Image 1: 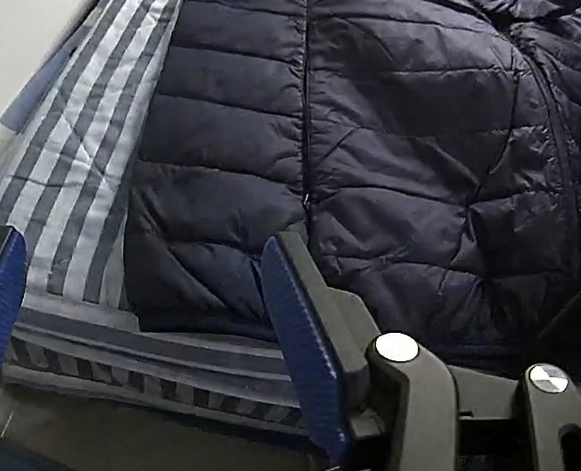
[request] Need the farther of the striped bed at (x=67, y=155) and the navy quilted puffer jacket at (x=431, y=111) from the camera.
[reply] the navy quilted puffer jacket
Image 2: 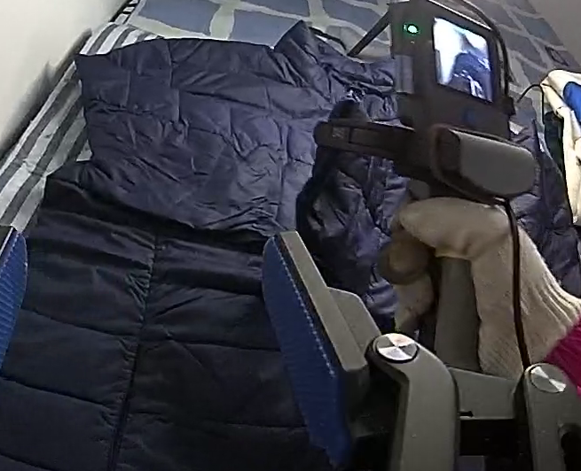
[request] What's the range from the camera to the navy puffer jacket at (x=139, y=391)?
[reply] 34.4 cm
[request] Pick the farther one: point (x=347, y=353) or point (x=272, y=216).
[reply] point (x=272, y=216)
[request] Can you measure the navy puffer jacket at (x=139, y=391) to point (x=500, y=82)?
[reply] 29.2 cm
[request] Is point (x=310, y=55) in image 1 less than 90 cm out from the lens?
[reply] yes
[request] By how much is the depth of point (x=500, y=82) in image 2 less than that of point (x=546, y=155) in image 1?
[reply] 7.3 cm
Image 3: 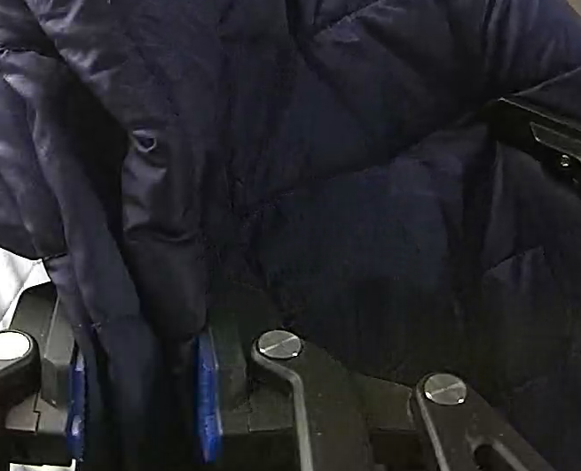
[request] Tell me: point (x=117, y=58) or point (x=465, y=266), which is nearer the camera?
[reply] point (x=117, y=58)
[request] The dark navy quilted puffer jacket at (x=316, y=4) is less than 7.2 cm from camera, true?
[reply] no
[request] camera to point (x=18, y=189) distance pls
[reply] 8.1 cm
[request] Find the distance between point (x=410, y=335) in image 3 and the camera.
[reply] 15.6 cm
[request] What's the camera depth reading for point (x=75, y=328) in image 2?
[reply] 35.6 cm
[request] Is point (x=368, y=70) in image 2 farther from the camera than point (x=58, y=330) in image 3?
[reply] yes
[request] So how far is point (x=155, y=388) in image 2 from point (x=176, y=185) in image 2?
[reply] 19.3 cm
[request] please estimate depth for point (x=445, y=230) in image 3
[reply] 17.5 cm
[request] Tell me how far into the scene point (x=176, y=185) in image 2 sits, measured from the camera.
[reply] 46.9 cm
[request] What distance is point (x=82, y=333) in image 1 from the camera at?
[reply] 29.6 cm
